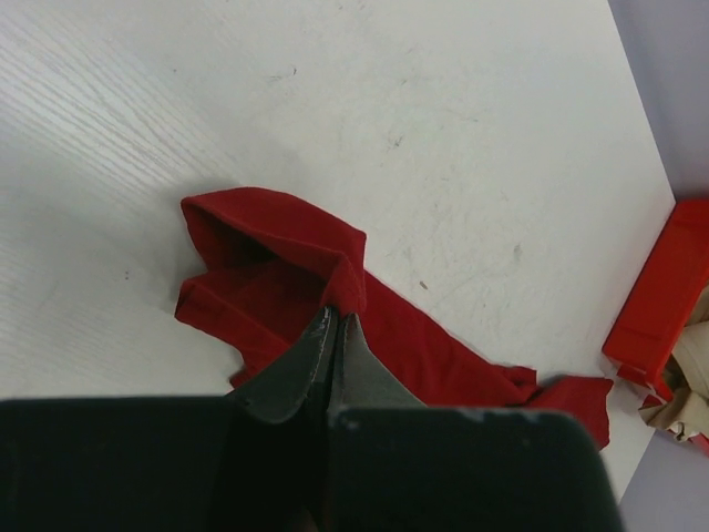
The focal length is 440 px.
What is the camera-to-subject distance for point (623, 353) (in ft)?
1.900

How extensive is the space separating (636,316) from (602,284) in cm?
8.1

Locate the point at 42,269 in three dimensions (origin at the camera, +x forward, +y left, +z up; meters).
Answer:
(0.226, 0.163, 0.001)

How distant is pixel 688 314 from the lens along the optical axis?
54.4 cm

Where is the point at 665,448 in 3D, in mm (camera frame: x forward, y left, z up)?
(836, -608, -344)

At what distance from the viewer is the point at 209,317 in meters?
0.270

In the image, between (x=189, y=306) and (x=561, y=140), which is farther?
(x=561, y=140)

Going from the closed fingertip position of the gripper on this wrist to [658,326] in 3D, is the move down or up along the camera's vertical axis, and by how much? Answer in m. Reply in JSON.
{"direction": "down", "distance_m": 0.055}

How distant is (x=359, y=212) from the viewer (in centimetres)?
32.8

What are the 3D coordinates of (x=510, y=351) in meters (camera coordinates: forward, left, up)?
(0.480, -0.175, -0.089)

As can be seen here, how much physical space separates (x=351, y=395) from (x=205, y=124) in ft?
0.737

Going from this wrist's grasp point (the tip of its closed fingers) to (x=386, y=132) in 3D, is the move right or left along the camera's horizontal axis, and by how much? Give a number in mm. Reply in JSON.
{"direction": "right", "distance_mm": 30}

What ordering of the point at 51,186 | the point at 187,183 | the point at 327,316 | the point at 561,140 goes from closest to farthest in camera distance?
the point at 327,316 → the point at 51,186 → the point at 187,183 → the point at 561,140

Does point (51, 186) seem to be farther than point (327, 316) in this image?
Yes

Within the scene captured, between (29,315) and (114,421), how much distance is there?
24.8cm

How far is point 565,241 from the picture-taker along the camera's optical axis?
493 millimetres

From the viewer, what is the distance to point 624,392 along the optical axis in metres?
0.682

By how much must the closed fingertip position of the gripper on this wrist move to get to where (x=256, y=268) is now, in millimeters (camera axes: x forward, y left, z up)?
(123, 55, 18)

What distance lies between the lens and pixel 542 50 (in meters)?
0.401

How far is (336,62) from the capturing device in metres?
0.291

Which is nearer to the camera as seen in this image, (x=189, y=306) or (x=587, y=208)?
(x=189, y=306)

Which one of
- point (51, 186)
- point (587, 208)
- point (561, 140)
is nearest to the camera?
point (51, 186)

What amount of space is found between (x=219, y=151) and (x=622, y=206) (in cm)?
50.9

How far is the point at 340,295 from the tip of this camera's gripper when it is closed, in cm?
0.9

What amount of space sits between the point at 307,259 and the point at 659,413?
24.27 inches

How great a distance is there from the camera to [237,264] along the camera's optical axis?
0.273m

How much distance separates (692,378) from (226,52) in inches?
25.75
